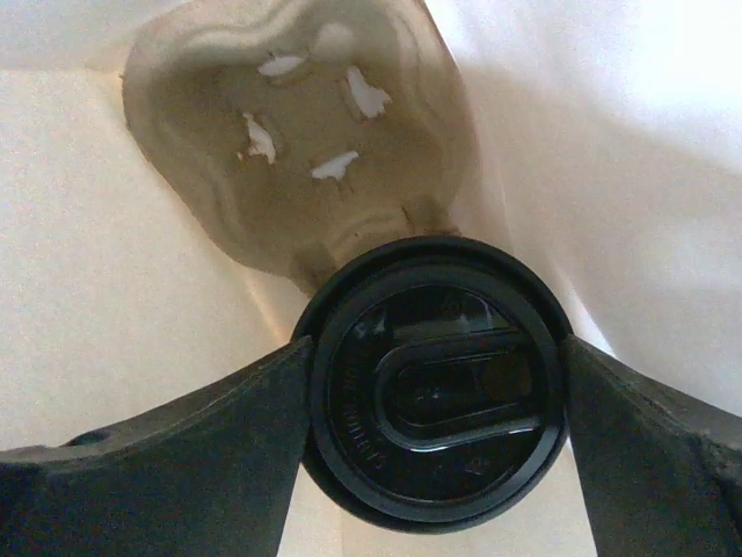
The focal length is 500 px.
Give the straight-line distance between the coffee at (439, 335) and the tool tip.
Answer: 0.6cm
